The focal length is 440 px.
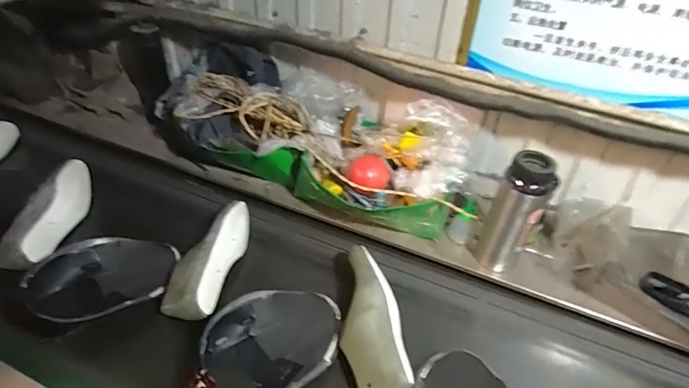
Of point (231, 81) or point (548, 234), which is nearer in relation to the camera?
point (548, 234)

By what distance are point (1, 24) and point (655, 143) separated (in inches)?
53.86

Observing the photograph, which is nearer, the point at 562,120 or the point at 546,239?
the point at 562,120

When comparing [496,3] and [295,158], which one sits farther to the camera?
[295,158]

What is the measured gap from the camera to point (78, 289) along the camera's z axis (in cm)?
74.9

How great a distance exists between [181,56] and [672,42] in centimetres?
133.4

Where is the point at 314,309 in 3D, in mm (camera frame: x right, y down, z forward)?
(-48, 189, 709)

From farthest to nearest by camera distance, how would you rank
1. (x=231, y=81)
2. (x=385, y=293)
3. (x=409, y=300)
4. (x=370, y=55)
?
(x=231, y=81), (x=370, y=55), (x=409, y=300), (x=385, y=293)

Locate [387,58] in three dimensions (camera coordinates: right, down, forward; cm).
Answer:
(8.7, -27.2, 87.6)

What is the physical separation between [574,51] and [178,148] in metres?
0.92

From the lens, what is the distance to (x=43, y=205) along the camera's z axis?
84.3 centimetres

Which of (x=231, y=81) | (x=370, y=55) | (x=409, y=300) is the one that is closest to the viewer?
(x=409, y=300)

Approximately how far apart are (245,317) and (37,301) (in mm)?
359

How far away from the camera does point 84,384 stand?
0.63 metres

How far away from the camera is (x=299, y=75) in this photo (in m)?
1.08

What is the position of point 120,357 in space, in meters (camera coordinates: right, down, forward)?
(-0.340, 0.248, 0.662)

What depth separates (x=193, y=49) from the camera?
1.36 metres

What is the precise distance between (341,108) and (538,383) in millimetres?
673

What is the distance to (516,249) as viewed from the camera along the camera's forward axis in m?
0.76

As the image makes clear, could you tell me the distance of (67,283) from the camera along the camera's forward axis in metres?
0.74

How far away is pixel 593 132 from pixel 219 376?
2.395ft

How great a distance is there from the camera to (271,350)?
661mm

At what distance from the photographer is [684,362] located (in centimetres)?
70.4
